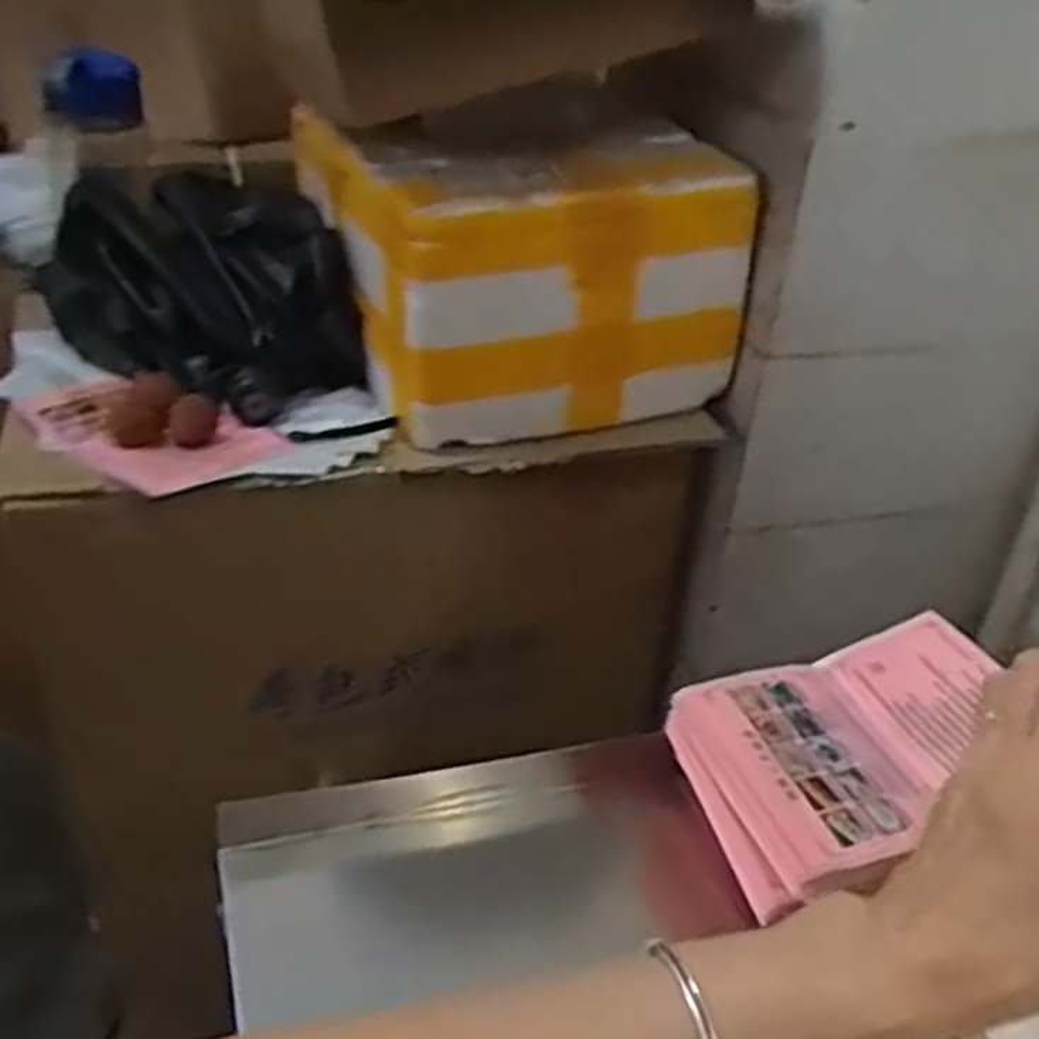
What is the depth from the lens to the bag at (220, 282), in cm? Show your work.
Edges: (33, 285), (353, 285)
Actual size across the view ≈ 24.4 cm
Apparent size = 353 − 33 = 320 px
Focal length ≈ 1090 px
Depth = focal length × actual size ÷ apparent size = 1090 × 24.4 ÷ 320 = 83.1 cm
